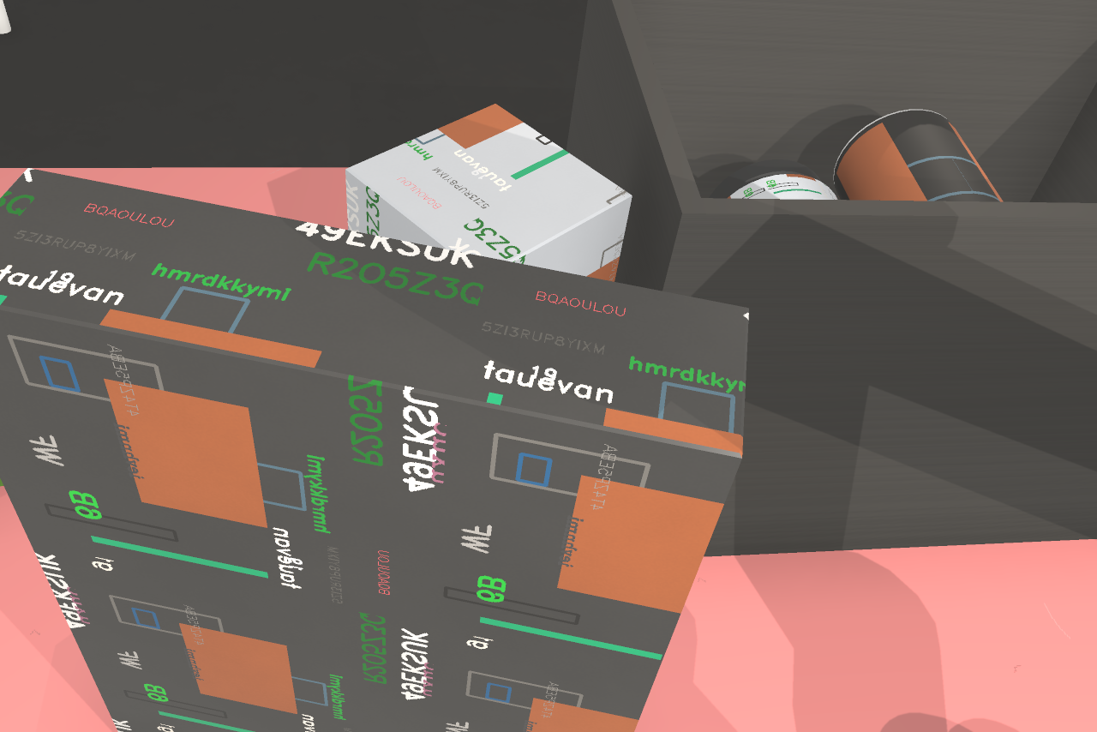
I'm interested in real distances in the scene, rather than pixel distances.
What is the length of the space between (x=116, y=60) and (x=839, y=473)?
180.3cm

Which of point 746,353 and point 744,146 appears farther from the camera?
point 744,146

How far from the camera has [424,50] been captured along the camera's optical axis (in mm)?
2031

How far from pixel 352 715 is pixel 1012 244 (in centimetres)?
29.8

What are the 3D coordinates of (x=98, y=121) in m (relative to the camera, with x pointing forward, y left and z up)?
(1.756, 0.774, 0.421)

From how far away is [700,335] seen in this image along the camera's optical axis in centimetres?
25.7

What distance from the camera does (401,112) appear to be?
1.872m

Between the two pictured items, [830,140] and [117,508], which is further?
[830,140]

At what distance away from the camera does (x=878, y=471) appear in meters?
0.481

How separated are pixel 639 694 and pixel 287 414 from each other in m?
0.147

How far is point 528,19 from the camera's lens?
216.2cm

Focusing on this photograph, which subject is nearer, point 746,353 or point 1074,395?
point 746,353

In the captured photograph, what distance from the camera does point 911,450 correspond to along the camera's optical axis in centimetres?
47.2

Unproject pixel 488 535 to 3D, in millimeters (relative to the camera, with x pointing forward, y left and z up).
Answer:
(271, 16, -45)

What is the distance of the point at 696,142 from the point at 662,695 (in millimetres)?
293

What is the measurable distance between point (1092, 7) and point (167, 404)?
1.669 feet

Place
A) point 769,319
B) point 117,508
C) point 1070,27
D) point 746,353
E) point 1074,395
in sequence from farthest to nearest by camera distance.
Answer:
point 1070,27 > point 1074,395 > point 769,319 > point 117,508 > point 746,353

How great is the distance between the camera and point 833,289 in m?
0.387

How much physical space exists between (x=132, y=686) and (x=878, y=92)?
1.517 feet

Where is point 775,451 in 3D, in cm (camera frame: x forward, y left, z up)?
(45.9, -10.2, -3.8)

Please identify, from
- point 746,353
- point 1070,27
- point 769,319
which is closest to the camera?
point 746,353

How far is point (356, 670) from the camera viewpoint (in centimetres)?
34.0

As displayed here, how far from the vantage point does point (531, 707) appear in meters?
0.338
